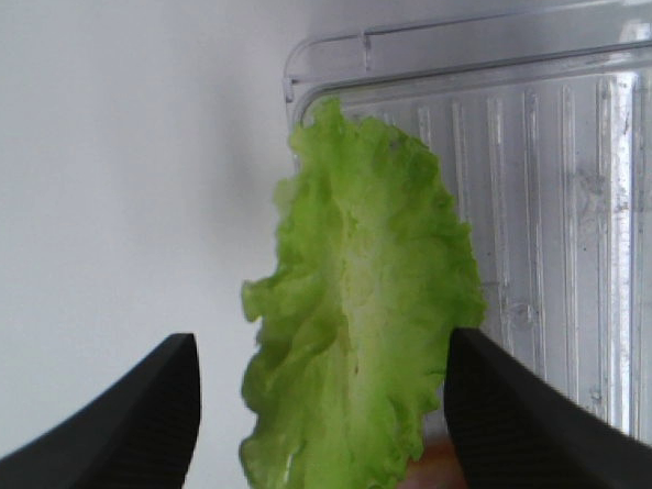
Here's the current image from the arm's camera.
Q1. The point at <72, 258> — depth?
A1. 0.19 metres

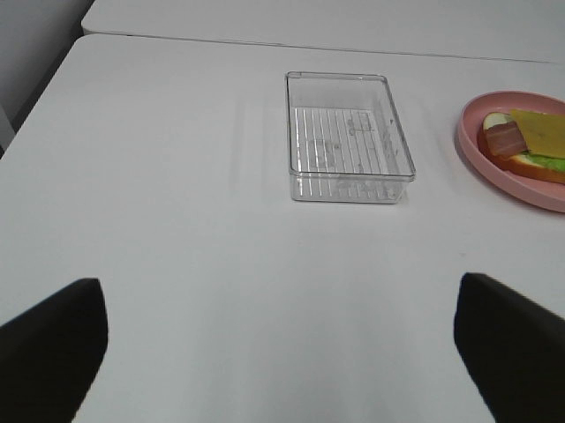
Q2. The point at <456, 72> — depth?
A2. 0.68 metres

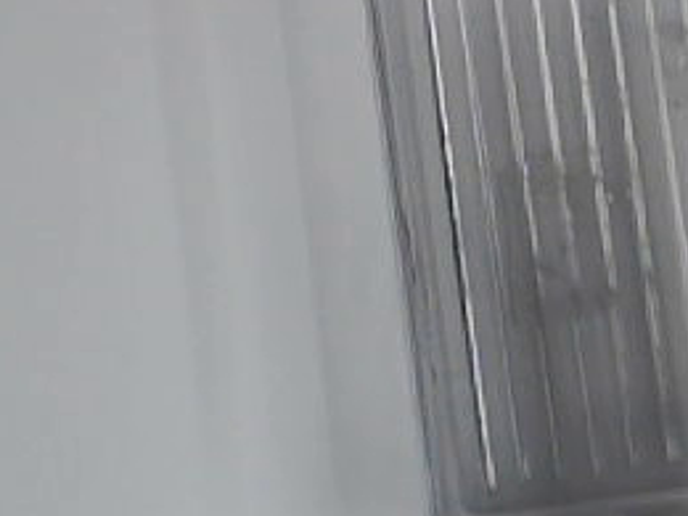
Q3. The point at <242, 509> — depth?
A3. 0.38 metres

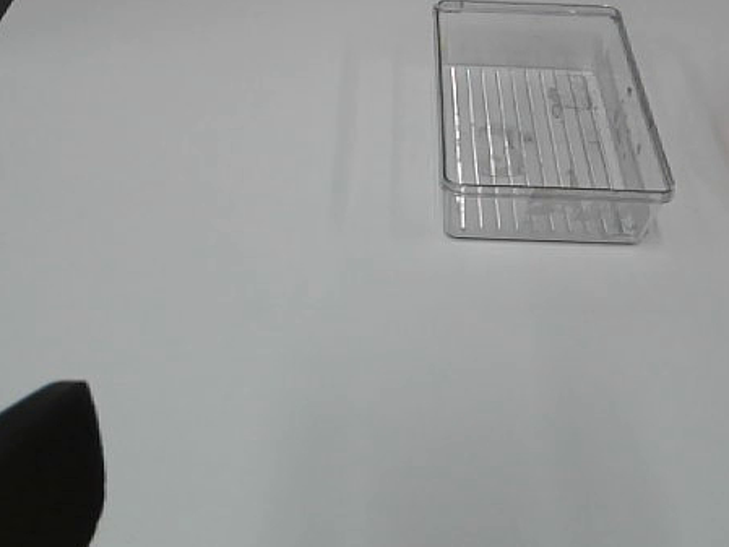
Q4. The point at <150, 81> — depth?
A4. 0.56 metres

